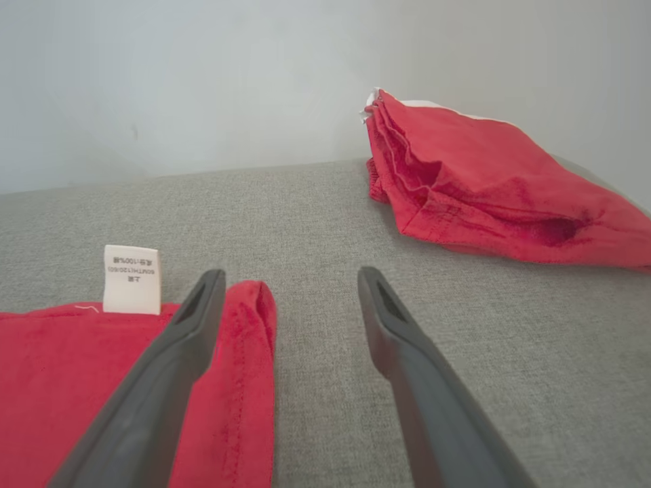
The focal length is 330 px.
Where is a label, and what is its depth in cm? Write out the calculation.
Location: (133, 278)
Opposite edges: (131, 312), (133, 247)
Apparent span = √((133 - 131)² + (312 - 247)²) = 65 px
Actual span ≈ 3.2 cm
Distance = focal length × actual span / apparent span = 330 × 3.2 / 65 = 16.2 cm
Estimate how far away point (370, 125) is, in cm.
25.3
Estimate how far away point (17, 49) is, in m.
0.36
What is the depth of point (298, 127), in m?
0.44
